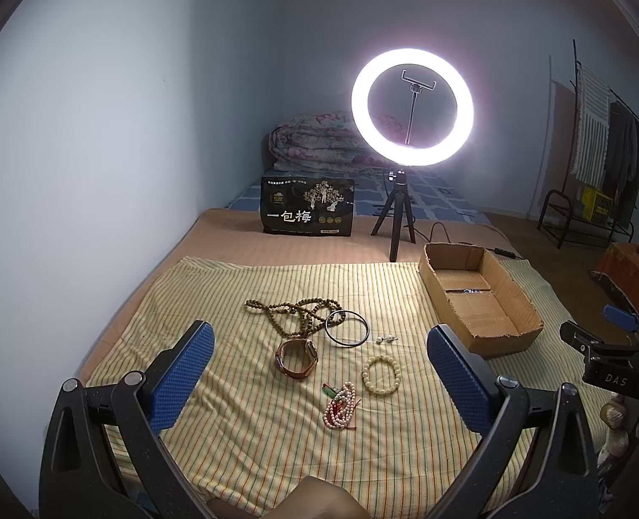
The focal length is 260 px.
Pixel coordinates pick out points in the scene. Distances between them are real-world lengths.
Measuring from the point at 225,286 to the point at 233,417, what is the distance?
0.864 feet

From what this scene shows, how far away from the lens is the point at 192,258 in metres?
0.542

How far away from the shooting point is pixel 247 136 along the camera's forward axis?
100.5 centimetres

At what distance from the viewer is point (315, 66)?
4.394ft

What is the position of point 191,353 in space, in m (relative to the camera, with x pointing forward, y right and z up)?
(0.084, -0.048, -0.036)

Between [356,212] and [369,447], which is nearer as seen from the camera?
[369,447]

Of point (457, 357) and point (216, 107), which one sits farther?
point (216, 107)

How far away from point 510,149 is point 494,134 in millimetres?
191

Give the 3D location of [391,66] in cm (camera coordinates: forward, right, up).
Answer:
(39.9, 14.6, 38.6)

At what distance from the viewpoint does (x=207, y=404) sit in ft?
0.885

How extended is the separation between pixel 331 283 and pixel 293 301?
3.39 inches

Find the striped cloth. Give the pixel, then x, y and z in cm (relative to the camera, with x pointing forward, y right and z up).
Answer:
(242, 439), at (23.8, -8.9, -21.0)

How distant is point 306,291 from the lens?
0.475 meters

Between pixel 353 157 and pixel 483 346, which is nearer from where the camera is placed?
pixel 483 346

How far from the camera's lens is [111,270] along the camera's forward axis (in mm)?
378

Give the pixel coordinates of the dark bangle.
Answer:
[346, 327]

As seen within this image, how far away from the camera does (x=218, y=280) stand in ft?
1.597

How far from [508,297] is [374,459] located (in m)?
0.384

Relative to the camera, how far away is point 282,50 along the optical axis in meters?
1.252
